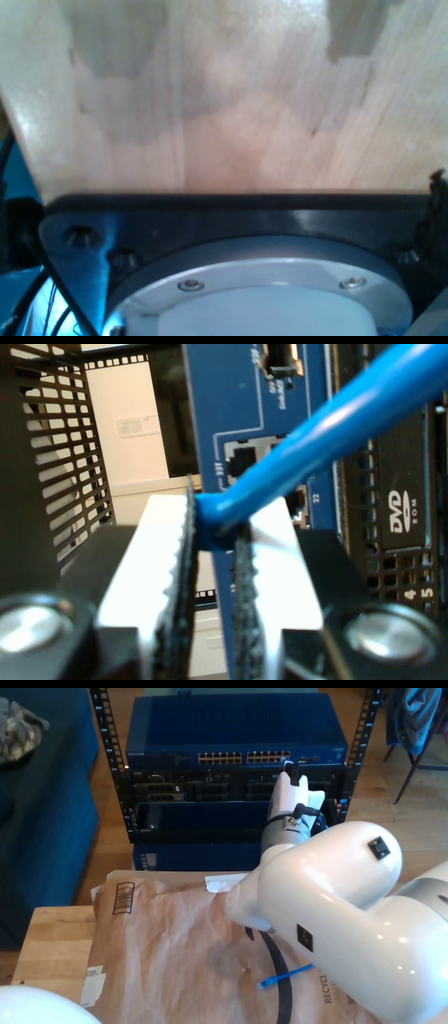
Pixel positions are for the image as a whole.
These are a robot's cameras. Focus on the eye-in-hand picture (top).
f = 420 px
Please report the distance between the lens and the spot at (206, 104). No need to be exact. ~11 cm.
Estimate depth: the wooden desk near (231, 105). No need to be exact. ~11 cm.
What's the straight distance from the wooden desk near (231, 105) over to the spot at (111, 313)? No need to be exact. ~9 cm.
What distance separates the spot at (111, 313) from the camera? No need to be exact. ~15 cm.
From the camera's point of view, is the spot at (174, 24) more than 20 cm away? No.
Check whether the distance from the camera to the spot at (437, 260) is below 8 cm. No.
